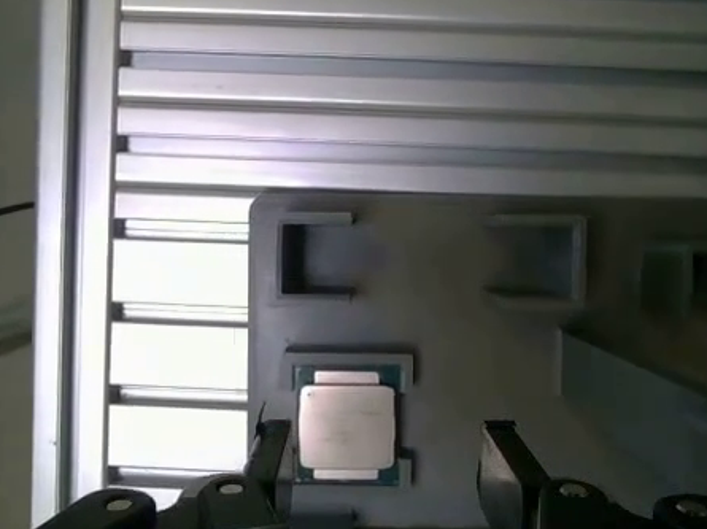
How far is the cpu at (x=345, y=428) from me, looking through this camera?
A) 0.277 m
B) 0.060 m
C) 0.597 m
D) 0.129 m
A

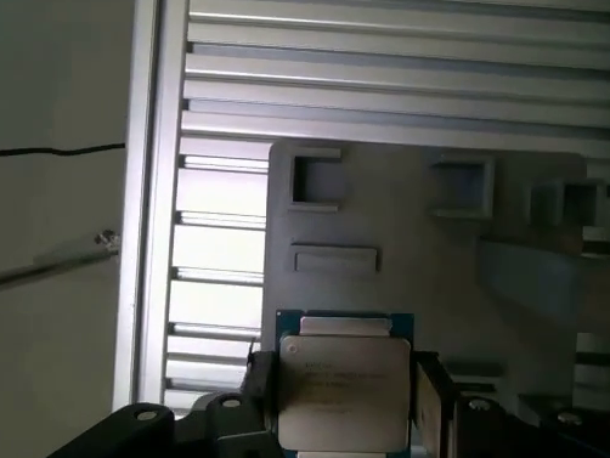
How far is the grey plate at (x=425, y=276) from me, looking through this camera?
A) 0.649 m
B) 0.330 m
B

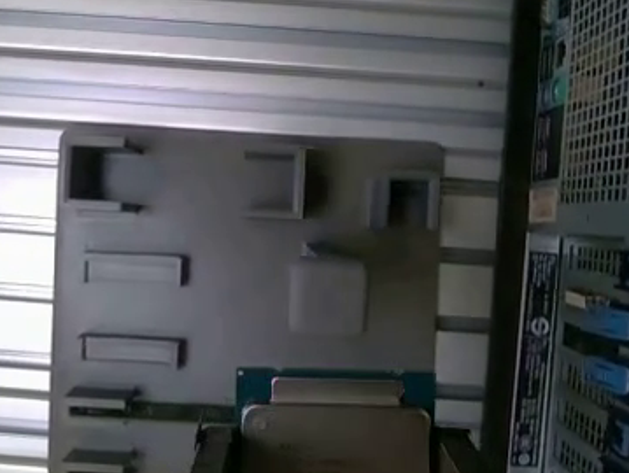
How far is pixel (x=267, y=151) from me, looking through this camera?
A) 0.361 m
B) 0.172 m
A

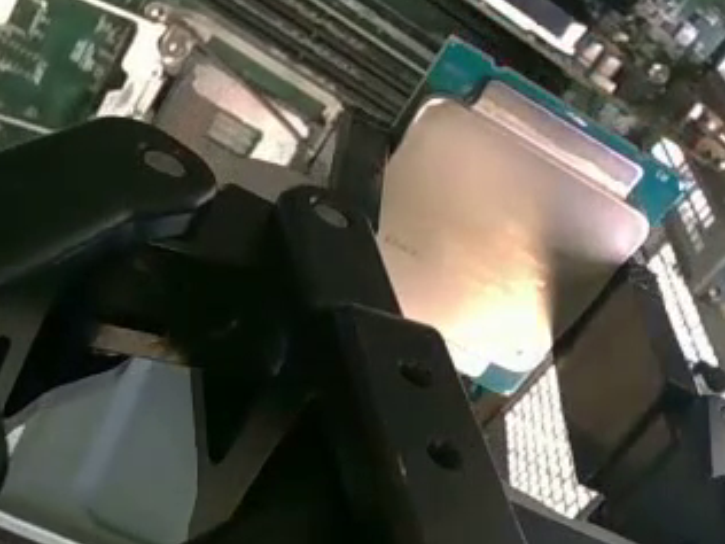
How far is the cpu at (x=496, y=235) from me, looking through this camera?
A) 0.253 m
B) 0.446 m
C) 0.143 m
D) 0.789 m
C

